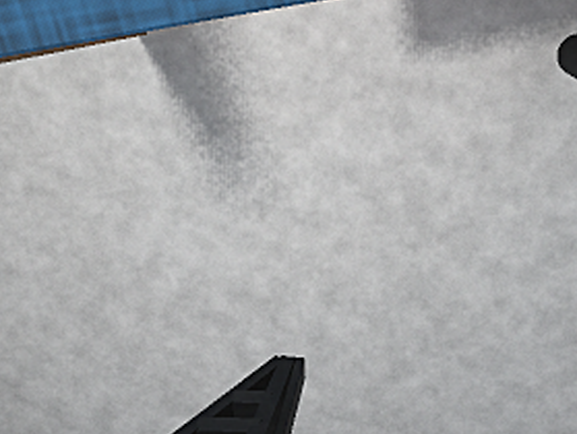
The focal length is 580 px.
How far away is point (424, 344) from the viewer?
1.44m

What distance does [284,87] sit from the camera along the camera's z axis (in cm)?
126.1

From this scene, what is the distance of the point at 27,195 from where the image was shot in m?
1.49

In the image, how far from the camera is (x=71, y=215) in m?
1.49
